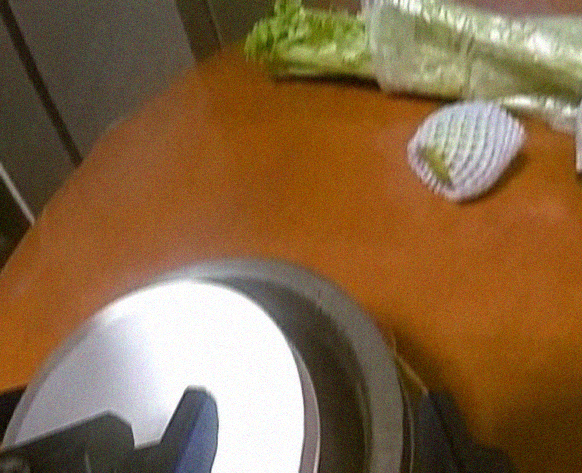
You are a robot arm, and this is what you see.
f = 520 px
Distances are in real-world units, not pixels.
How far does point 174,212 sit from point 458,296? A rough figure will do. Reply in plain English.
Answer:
About 8 inches.
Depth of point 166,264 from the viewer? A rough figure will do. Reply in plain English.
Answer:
12 inches, roughly.
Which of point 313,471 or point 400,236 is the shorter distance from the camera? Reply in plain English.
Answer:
Point 313,471 sits closer.
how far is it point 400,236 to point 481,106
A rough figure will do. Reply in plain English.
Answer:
About 4 inches apart.
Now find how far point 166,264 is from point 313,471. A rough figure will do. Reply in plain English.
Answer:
9 inches
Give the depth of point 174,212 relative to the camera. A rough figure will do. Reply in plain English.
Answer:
That's 14 inches.
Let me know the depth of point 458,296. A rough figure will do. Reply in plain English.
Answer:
Estimated at 10 inches.
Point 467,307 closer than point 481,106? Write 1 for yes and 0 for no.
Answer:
1
